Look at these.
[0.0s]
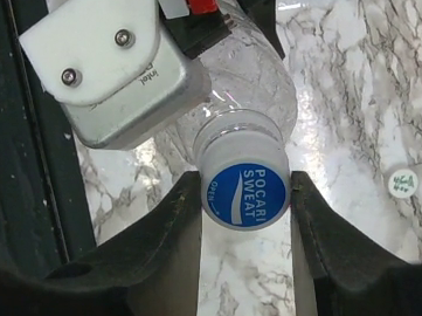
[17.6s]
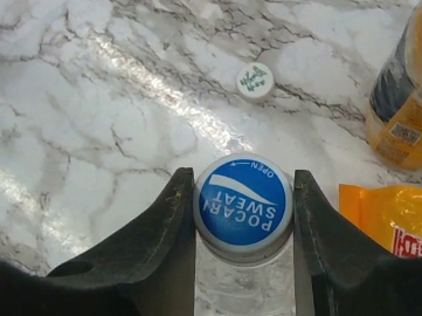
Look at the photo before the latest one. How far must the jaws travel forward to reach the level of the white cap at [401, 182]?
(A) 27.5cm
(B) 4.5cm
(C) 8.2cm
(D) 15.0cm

D

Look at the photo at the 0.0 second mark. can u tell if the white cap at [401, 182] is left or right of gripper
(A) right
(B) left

A

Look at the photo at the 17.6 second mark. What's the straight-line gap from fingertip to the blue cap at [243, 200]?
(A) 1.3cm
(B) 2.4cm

B

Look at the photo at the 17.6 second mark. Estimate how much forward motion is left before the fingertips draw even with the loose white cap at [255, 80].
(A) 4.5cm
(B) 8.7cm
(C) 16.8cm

C

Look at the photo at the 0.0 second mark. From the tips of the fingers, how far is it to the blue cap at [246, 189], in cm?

0.8cm

